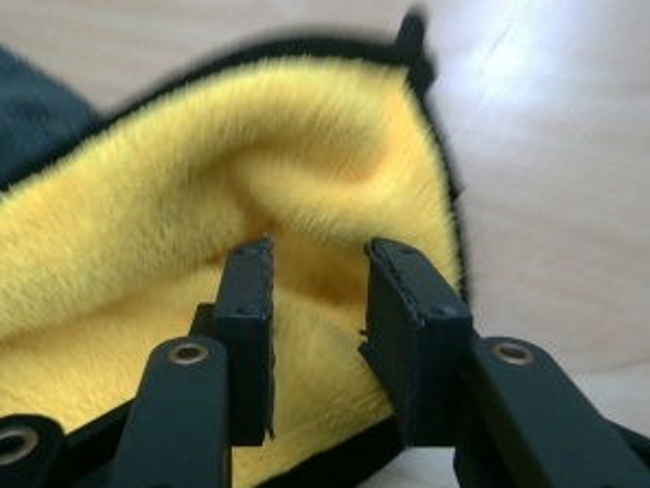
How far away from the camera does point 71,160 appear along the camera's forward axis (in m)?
0.114

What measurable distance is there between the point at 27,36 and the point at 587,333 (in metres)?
0.228

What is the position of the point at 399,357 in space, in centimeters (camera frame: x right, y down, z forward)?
(1.2, 1.9, 8.1)

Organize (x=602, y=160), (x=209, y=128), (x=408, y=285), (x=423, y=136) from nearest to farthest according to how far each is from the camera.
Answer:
(x=408, y=285) < (x=209, y=128) < (x=423, y=136) < (x=602, y=160)

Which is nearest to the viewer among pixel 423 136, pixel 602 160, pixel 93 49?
pixel 423 136

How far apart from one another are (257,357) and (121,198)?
0.192ft

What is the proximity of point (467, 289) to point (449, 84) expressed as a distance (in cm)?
8.4

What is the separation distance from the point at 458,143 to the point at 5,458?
5.97 inches

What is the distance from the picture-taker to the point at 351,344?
0.103m

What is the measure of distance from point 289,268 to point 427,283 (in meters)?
0.044

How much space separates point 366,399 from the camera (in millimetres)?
95

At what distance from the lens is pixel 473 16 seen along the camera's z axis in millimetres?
201

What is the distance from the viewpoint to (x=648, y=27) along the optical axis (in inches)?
7.89

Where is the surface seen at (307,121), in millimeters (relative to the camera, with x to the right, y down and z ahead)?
(-4, -28, 110)

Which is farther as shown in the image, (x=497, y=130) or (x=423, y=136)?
(x=497, y=130)

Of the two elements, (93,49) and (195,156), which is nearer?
(195,156)

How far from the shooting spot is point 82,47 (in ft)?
0.605

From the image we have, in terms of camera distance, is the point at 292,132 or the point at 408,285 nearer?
the point at 408,285

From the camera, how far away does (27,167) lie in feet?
0.432

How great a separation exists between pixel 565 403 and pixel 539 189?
0.352ft

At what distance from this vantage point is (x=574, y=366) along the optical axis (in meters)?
0.127

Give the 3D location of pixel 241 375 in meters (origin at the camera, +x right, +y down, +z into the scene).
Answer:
(-0.013, 0.021, 0.073)

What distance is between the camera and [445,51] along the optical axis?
0.189 meters
